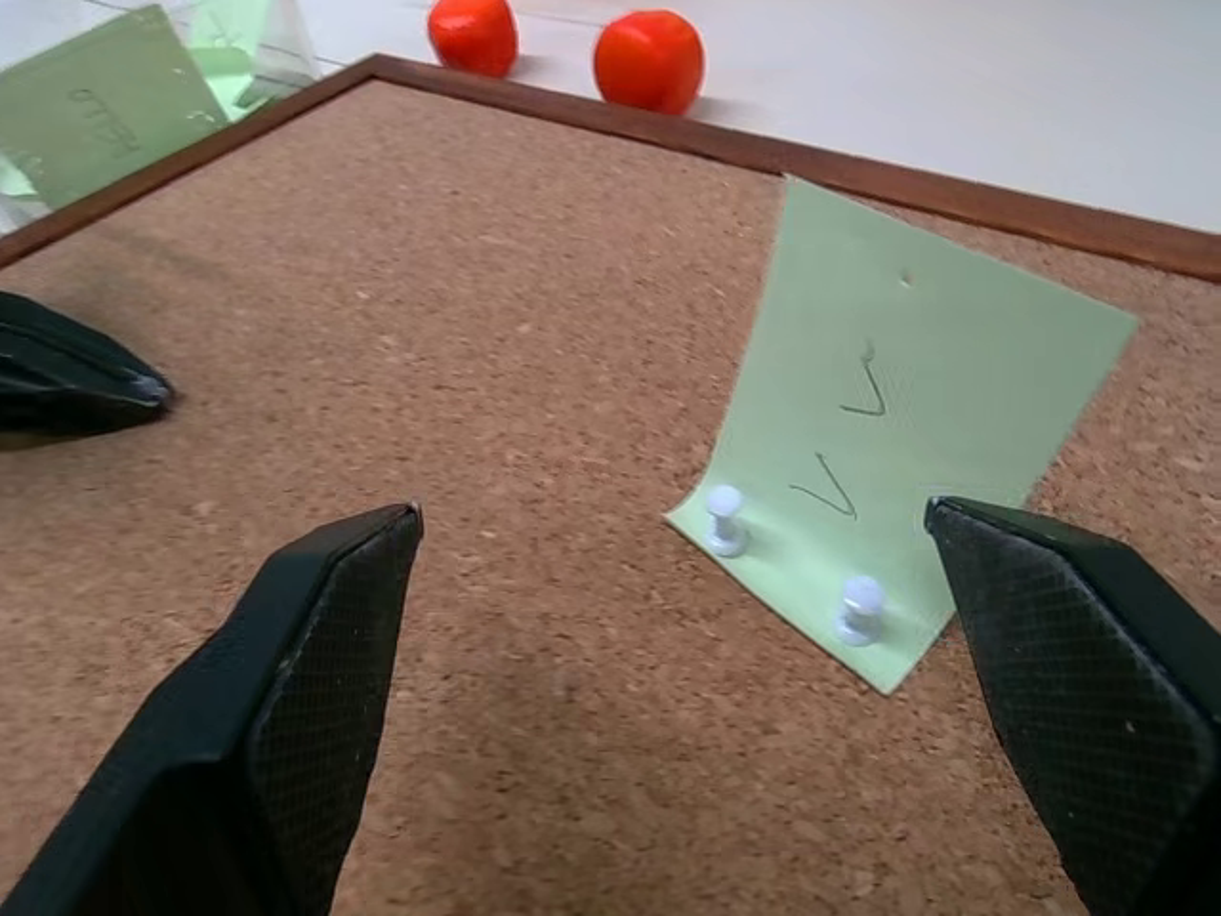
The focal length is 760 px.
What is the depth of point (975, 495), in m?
0.11
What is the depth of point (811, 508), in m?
0.13
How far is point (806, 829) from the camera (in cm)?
10.5
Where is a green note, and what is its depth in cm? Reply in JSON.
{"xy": [918, 371], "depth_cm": 11.0}
